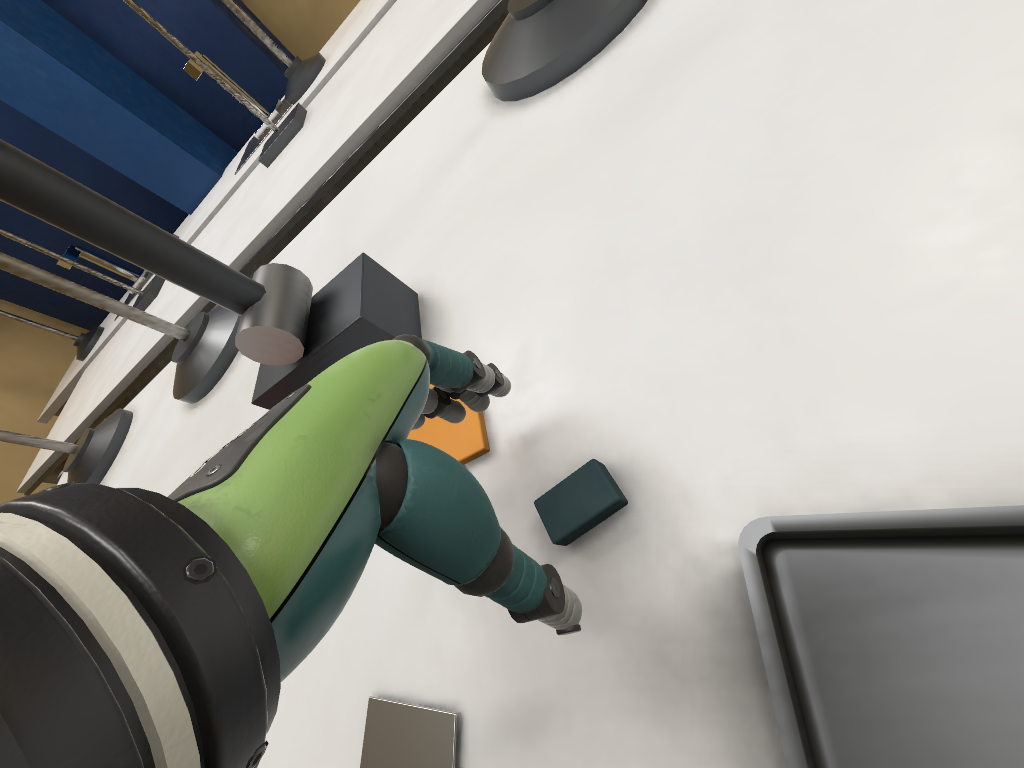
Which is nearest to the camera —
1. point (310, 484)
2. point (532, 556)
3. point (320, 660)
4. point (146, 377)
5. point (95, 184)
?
point (310, 484)

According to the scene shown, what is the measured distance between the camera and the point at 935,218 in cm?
19.8

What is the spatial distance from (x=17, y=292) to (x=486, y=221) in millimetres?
4774

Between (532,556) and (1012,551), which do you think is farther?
(532,556)

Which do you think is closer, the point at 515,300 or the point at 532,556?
the point at 532,556

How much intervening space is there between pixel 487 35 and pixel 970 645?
4.207 ft

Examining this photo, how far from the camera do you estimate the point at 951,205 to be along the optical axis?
0.20 meters

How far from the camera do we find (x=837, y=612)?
16.0cm

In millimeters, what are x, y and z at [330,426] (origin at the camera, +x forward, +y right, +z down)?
(88, -42, 10)

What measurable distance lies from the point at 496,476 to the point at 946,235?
0.29 m

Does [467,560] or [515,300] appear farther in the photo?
[515,300]

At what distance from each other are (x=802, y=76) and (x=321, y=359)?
1.511ft

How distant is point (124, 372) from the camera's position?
1554 millimetres

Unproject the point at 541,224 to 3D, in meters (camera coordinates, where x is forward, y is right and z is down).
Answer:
(0.379, 0.030, -0.160)

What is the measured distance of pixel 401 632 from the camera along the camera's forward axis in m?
0.28

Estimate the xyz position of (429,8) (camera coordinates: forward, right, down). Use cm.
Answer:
(107.6, -23.5, -106.9)

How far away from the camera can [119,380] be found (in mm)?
1546

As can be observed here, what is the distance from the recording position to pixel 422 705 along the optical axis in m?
0.25

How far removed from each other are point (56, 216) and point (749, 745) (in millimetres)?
506

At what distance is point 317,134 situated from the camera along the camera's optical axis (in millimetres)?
1260

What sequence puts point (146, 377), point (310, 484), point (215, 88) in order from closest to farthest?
point (310, 484), point (146, 377), point (215, 88)

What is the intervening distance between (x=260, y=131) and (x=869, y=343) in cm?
249.1

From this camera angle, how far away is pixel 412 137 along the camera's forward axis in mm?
684
